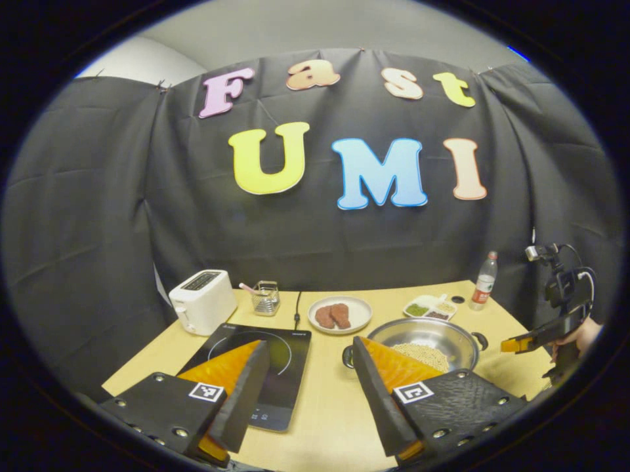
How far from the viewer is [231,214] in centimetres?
86.2

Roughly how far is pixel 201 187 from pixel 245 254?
0.407 m

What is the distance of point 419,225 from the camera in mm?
828

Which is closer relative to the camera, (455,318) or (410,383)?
(410,383)

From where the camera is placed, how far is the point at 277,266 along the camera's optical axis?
90.2 centimetres

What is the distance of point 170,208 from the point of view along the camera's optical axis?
2.839 feet

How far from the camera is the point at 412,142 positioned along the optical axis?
2.464 ft

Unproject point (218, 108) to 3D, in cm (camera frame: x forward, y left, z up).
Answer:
(75.8, 46.0, 70.8)

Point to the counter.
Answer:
(325,420)

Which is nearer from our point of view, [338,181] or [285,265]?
[338,181]

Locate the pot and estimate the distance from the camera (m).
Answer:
(426, 337), 0.439 m

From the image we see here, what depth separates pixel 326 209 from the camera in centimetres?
84.1

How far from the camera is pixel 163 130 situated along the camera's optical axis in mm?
782

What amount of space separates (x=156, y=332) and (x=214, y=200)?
846 mm

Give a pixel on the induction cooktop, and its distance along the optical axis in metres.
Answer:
[278, 367], 0.378 metres

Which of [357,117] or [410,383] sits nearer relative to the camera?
[410,383]

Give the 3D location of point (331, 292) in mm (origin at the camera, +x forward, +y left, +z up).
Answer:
(874, -70, -278)

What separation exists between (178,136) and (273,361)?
1.165 metres

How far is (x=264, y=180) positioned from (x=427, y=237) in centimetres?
75.3

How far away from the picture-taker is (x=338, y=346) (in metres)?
0.515
